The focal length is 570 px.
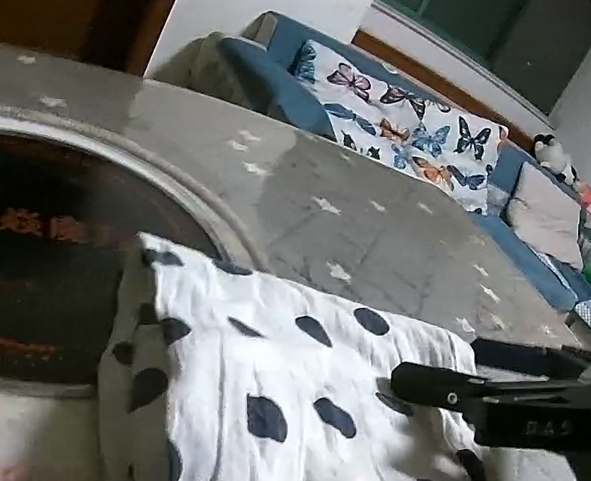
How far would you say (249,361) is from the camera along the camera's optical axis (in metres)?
0.193

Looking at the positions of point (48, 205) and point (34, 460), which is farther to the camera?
point (48, 205)

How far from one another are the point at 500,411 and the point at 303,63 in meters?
2.119

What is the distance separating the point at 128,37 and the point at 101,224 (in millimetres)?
2200

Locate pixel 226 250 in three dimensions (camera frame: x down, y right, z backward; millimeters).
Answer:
(6, -43, -351)

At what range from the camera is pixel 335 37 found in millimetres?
2388

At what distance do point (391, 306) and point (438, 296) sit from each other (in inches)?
3.59

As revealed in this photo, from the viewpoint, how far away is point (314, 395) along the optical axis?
0.667 feet

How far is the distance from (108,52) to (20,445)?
2429mm

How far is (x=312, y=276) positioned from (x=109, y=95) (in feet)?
0.889

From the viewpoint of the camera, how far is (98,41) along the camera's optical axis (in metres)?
2.258

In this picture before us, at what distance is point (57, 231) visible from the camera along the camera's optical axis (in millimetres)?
282

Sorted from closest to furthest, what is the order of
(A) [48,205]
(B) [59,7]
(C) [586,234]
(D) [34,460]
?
(D) [34,460] → (A) [48,205] → (B) [59,7] → (C) [586,234]

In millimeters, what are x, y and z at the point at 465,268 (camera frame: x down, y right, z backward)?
(23, 184, -585)

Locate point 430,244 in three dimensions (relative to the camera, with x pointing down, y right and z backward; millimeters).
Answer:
(0, 141, -579)

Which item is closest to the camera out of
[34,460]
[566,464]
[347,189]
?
[34,460]

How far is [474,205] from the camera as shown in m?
2.629

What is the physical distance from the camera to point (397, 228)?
0.566 metres

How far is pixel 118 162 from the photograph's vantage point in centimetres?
38.8

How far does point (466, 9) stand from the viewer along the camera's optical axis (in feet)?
10.636

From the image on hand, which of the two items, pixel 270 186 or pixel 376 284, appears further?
pixel 270 186

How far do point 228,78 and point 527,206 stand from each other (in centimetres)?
182.5

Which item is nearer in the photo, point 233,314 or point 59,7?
point 233,314
